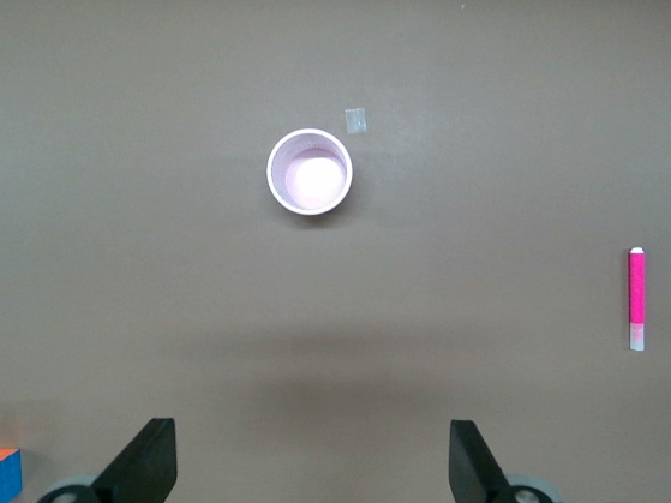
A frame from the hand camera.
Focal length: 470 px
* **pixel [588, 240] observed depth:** 23 inches
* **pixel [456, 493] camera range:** 5 inches
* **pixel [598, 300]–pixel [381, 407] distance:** 12 inches
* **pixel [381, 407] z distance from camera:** 24 inches
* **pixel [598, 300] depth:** 23 inches
